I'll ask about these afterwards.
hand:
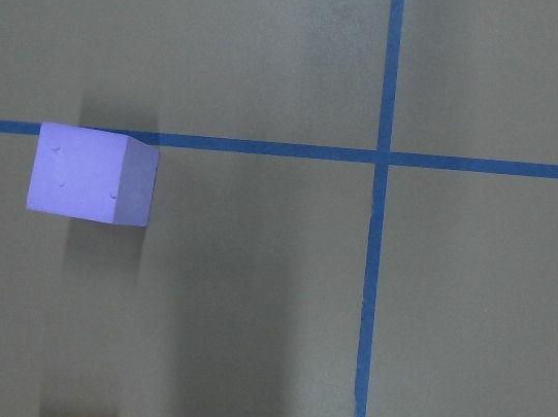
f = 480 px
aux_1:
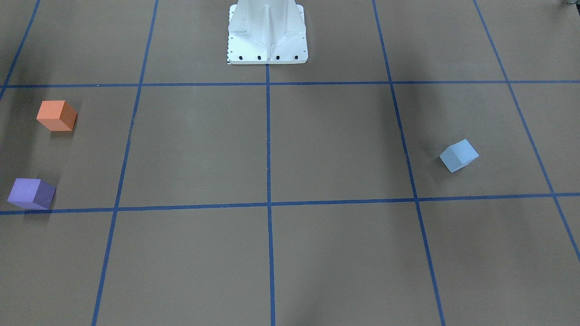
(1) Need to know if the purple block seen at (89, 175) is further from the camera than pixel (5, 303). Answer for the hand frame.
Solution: No.
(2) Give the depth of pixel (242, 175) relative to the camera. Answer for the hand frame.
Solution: About 375 millimetres.
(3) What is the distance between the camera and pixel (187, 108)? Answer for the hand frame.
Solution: About 383 millimetres.
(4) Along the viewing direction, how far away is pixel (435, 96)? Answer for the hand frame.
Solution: About 365 millimetres.
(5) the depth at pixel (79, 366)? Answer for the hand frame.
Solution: About 376 millimetres.
